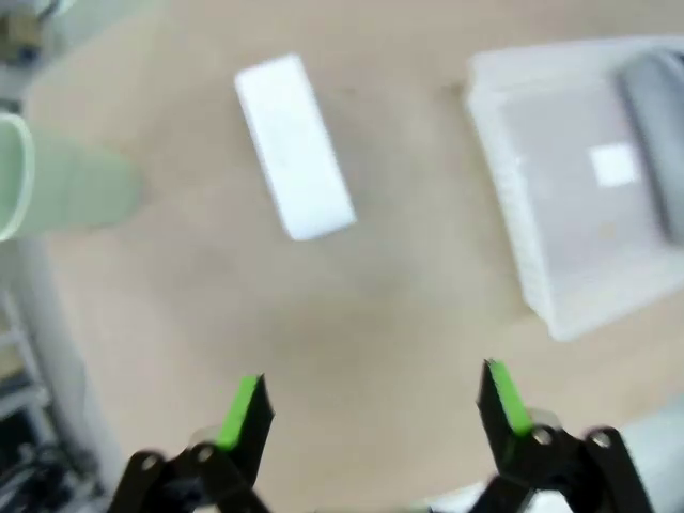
Input: Judging by the image, how wide do you think the box at 294,146 is? A rough figure will do.
Output: around 5 centimeters
Input: depth from camera for the box at 294,146
A rough figure will do.
Output: around 26 centimeters
